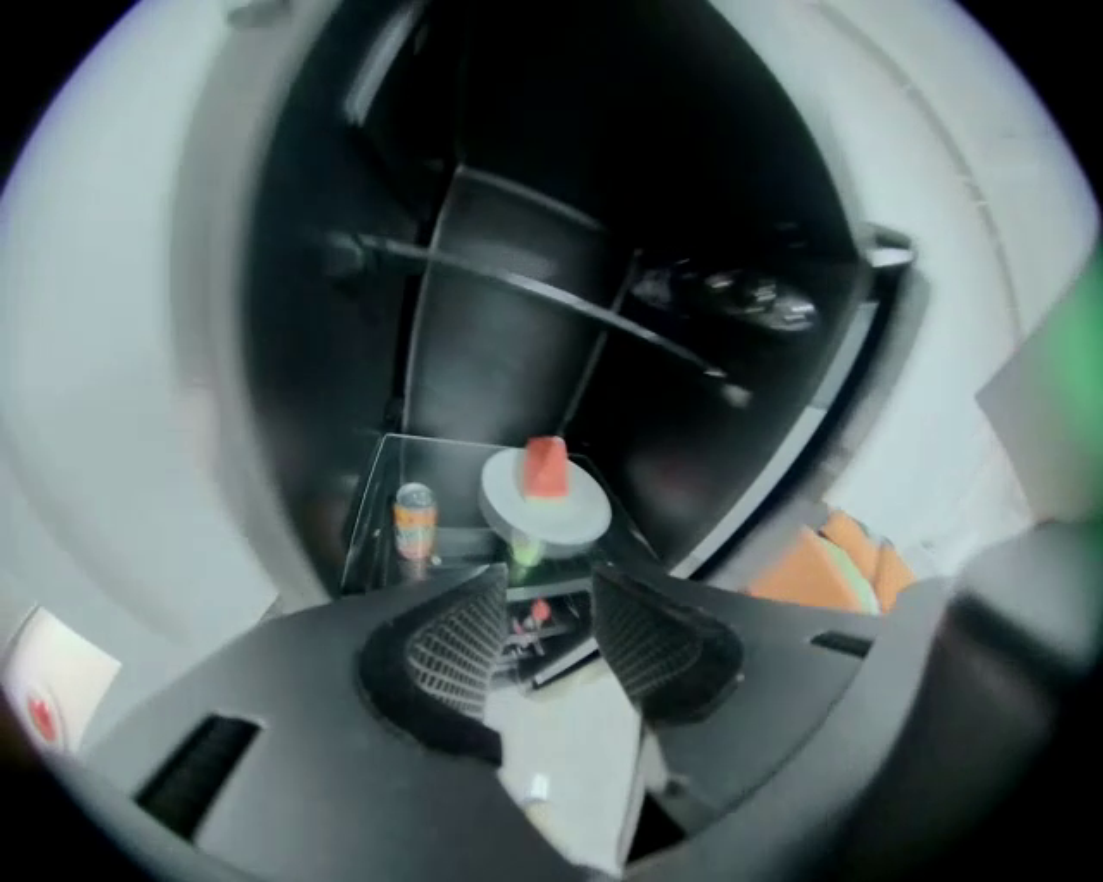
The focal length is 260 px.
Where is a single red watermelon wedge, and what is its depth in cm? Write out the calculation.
Location: (545, 464)
Edges: (545, 436), (545, 498)
Size in the image = 498 − 436 = 62 px
True size ≈ 6.6 cm
Distance from the camera = focal length × true size / size in the image = 260 × 6.6 / 62 = 27.7 cm
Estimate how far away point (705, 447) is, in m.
0.24
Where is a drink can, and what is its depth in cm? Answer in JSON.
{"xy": [414, 519], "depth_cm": 31.5}
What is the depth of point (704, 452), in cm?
24.4
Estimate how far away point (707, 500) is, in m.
0.24
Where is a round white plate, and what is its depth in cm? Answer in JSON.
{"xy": [578, 512], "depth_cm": 27.0}
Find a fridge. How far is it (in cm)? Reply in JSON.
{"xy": [516, 362], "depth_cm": 37.7}
